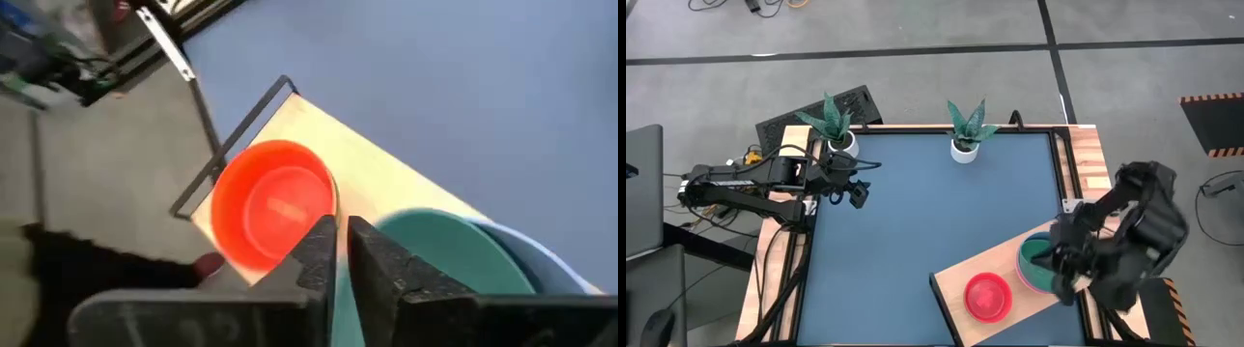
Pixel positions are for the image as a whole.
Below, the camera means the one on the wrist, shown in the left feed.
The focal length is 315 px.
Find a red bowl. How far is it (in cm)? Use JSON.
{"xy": [272, 206], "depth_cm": 31.2}
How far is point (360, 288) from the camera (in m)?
0.08
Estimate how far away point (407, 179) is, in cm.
29.6
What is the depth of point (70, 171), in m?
1.76
